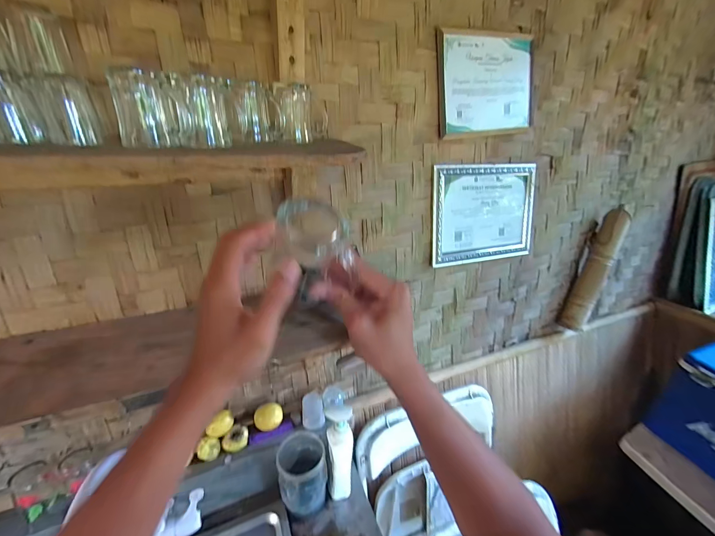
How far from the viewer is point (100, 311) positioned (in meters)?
0.553

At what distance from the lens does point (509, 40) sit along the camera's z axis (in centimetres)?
75.8

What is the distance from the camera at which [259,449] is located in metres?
0.671

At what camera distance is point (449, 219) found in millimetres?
795

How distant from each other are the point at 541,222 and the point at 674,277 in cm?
79.1

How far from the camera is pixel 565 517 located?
122.0 cm

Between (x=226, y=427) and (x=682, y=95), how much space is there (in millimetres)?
1743

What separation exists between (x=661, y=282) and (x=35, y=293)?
1950 mm

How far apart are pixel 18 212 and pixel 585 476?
1.846m

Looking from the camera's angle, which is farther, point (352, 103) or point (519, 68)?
point (519, 68)

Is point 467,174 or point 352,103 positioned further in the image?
point 467,174

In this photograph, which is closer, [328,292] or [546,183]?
[328,292]

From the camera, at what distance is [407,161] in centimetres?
71.9

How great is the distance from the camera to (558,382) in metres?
1.130

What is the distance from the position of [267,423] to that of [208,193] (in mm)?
508

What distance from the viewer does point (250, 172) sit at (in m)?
0.561

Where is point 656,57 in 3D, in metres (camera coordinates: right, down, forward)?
(0.952, -0.670, 0.974)

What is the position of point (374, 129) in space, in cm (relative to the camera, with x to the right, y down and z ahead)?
(3.7, -30.3, 66.8)

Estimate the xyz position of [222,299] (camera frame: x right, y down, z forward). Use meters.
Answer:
(-0.109, 0.026, 0.249)

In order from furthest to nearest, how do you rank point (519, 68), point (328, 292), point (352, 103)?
point (519, 68)
point (352, 103)
point (328, 292)

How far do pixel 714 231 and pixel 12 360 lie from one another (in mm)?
2014

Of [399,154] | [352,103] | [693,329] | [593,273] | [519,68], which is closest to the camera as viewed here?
[352,103]

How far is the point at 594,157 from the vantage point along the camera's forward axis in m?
0.977
